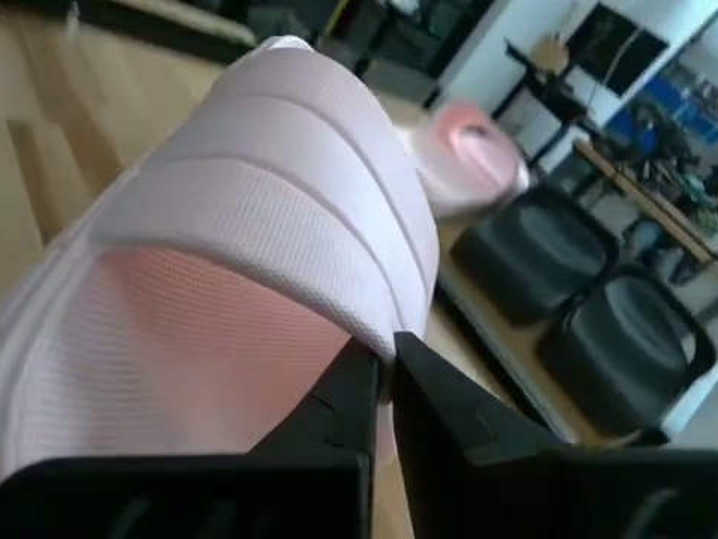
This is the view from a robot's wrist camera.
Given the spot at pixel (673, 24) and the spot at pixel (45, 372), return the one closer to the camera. the spot at pixel (45, 372)
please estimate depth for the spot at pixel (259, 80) approx. 13.0 cm
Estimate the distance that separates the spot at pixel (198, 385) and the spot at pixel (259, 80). approx. 8.5 cm
